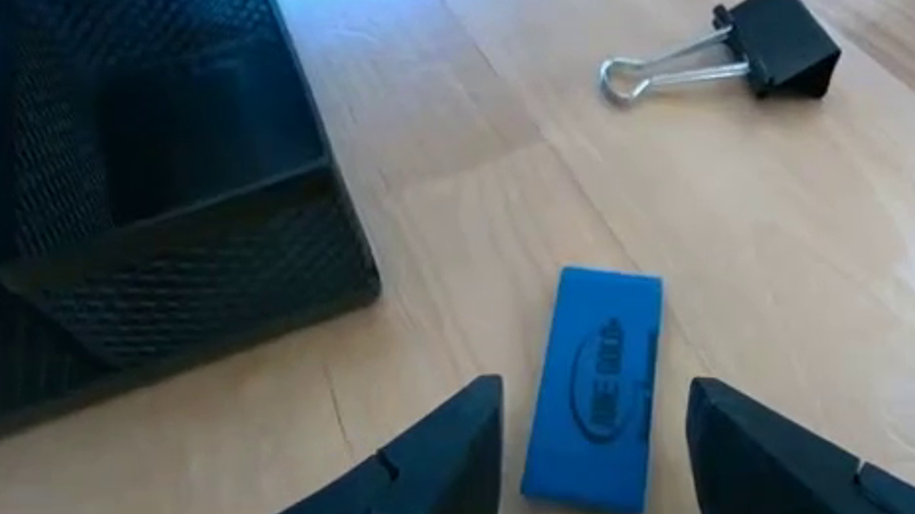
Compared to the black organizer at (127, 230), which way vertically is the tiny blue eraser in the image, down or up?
down
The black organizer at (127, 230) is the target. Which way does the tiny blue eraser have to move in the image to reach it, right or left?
left
